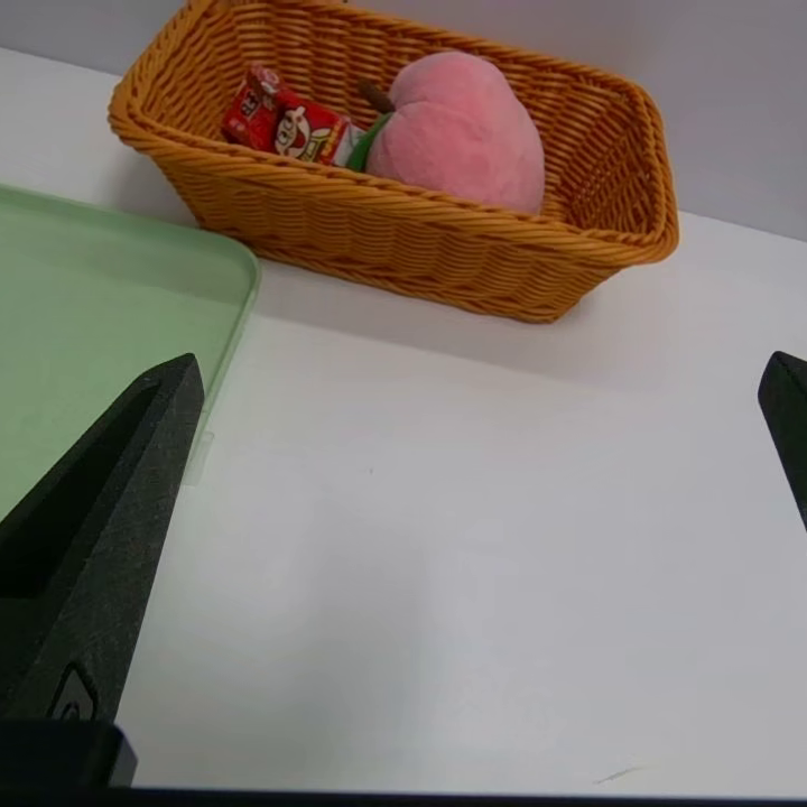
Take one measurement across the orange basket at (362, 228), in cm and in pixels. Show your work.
True size ≈ 28.9 cm
Edges: (118, 86), (677, 225)
Size in the image = sqrt((677 - 118)^2 + (225 - 86)^2) = 576 px
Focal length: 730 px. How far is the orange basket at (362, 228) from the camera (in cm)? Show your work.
Distance = focal length * true size / size in the image = 730 * 28.9 / 576 = 36.6 cm
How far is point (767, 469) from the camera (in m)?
0.397
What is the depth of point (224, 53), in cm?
45.1
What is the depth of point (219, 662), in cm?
28.0
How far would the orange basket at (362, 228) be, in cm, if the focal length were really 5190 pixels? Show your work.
Distance = focal length * true size / size in the image = 5190 * 28.9 / 576 = 260.4 cm
